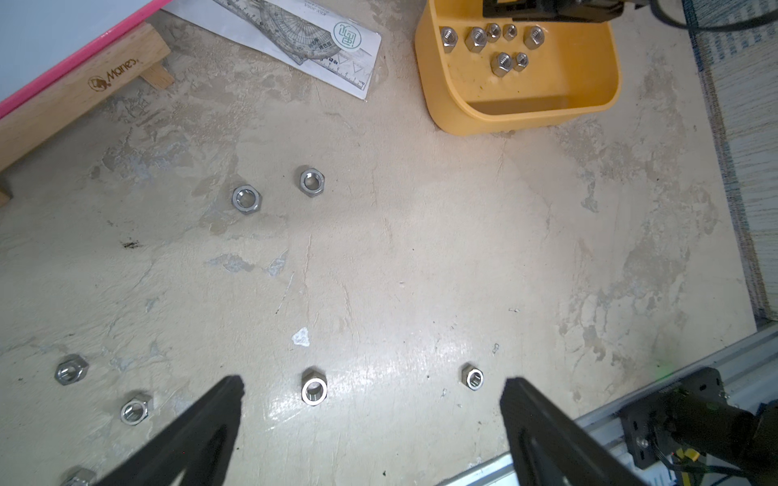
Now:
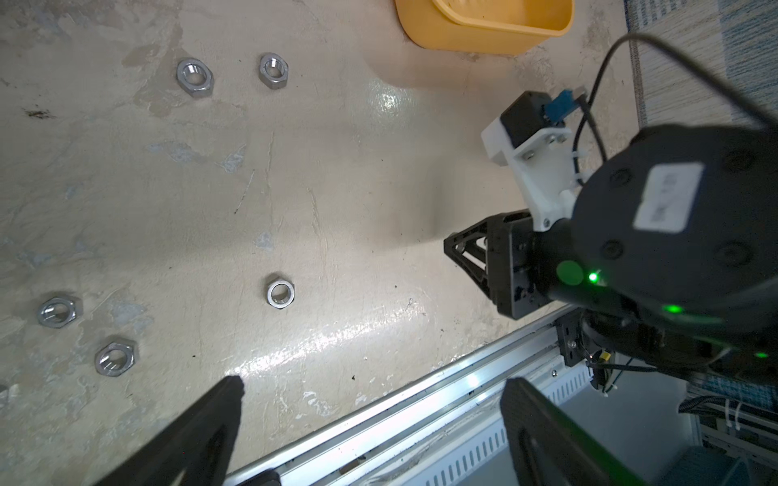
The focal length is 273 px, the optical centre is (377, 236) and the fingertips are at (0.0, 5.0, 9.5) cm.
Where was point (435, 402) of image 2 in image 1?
out of view
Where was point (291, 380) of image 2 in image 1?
[323, 474]
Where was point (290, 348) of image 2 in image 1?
[323, 442]
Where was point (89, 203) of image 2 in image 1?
[162, 313]
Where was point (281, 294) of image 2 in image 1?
[315, 389]
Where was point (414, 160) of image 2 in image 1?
[445, 245]
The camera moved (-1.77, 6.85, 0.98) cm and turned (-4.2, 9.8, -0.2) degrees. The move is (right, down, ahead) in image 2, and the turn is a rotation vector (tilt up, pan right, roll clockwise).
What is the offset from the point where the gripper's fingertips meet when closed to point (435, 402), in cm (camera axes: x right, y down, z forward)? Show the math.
Match in image 1: out of view, so can't triangulate
Depth ≈ 31.6 cm
Right of the camera ≈ 6.7 cm
Down from the camera ≈ 18.1 cm
Offset = (right, down, depth) - fingertips = (6.7, 18.1, 31.6) - (0.0, 5.0, 9.5) = (6.7, 13.1, 22.1) cm
Between the fingers? no
